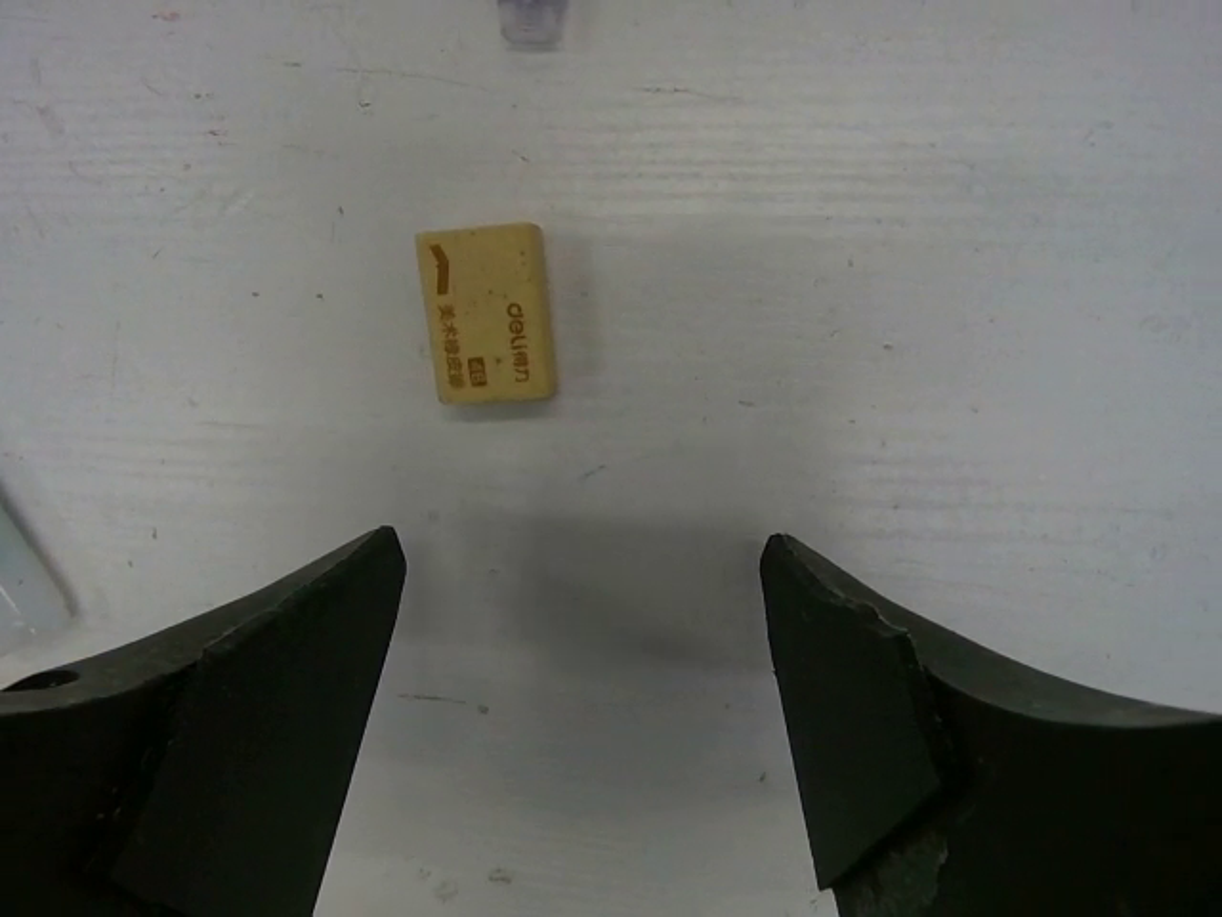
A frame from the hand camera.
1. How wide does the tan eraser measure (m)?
0.022
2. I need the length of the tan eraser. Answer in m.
0.032
